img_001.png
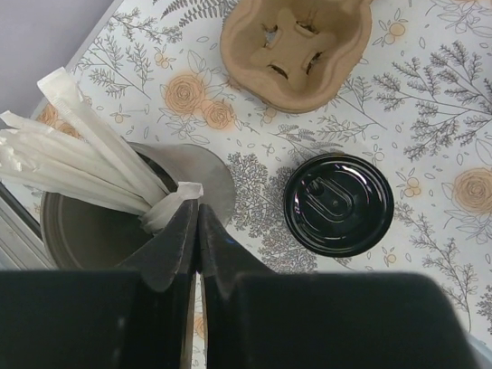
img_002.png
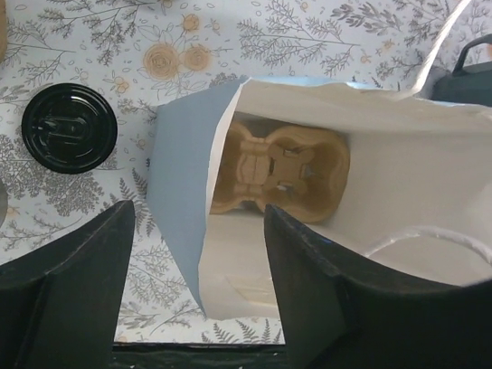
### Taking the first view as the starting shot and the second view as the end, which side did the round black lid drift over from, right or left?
right

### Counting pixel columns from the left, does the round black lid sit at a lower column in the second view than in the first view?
yes

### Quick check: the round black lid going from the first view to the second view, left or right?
left

